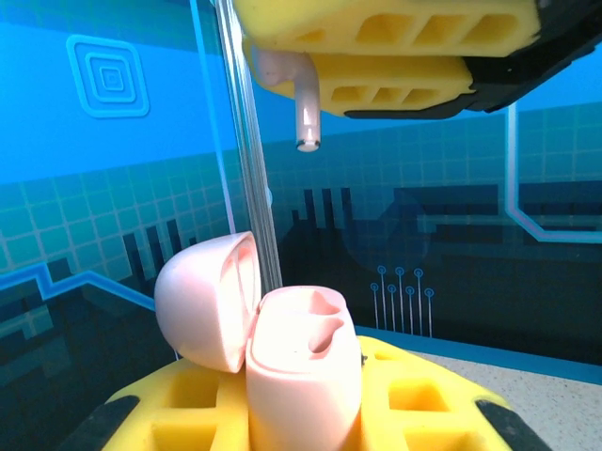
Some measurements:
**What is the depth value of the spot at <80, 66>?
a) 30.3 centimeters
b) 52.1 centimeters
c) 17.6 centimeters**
b

